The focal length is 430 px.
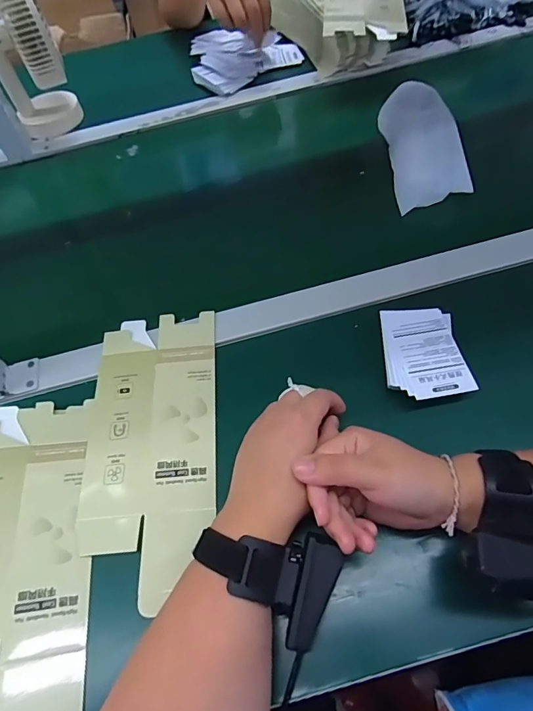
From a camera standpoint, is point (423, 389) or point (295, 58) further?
point (295, 58)

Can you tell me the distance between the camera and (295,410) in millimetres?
327

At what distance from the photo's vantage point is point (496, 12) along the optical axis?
750 millimetres

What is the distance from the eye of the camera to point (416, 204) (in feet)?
1.713

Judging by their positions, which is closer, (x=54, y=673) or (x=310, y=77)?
(x=54, y=673)

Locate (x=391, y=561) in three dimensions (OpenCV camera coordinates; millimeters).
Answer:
(95, 156, 329)

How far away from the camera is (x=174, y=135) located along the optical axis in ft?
3.369

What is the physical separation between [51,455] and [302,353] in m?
0.255

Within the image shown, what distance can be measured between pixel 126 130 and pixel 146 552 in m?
0.647

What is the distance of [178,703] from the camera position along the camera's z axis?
0.245 meters

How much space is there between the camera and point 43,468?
387 millimetres

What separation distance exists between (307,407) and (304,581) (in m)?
0.119

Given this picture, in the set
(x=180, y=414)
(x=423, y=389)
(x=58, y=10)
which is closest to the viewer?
(x=423, y=389)

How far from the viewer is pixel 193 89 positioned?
0.750 metres

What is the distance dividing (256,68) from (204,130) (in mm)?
310

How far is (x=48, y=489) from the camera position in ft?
1.240

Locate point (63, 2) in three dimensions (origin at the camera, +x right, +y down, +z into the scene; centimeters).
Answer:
(-86.1, -150.0, 184.6)

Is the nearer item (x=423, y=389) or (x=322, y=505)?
(x=322, y=505)

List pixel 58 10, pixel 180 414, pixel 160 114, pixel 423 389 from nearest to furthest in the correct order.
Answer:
1. pixel 423 389
2. pixel 180 414
3. pixel 160 114
4. pixel 58 10

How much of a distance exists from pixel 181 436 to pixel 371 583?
7.83 inches

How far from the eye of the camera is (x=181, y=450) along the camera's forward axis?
39.2 centimetres

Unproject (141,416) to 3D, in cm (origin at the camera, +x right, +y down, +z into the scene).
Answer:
(-11.9, 5.8, 41.3)

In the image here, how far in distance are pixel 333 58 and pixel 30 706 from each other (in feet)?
2.866
